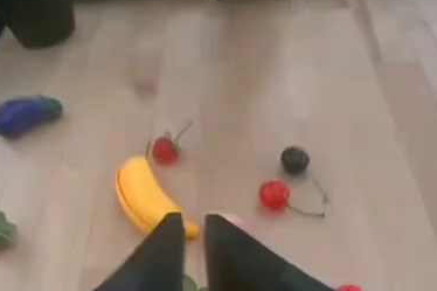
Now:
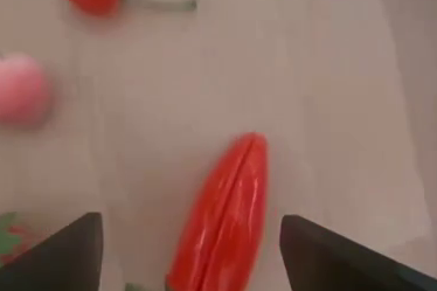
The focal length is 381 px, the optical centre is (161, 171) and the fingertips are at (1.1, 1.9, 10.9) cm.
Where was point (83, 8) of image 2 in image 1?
[266, 205]
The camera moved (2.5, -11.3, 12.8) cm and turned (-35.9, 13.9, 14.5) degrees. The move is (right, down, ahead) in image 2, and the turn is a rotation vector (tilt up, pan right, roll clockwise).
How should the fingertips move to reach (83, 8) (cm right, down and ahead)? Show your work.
Match in image 1: (266, 205)
Lens distortion: small
Without the rotation = (266, 205) rotated by (35.9, -13.9, -14.5) degrees = (150, -72)
Disparity in y = -72 - 8 = -80 px
Pixels from centre = -72 - 171 = -243 px
Depth = (focal length * move down - pixels from centre * move ahead) / disparity = (381 * (-11.3) - (-243) * 12.8) / (-80) = (-4305.3 - (-3110.4)) / (-80) = -1194.9 / (-80) = 14.9 cm
Right of the camera = (x - centre x) * depth / focal length = (83 - 161) * 14.9 / 381 = -3.1 cm
Down from the camera = (y - centre y) * depth / focal length = (8 - 171) * 14.9 / 381 = -6.4 cm
Offset = (right, down, depth) - fingertips = (-3.1, -6.4, 14.9) - (1.1, 1.9, 10.9) = (-4.2, -8.3, 4.0) cm
Between the fingers? no
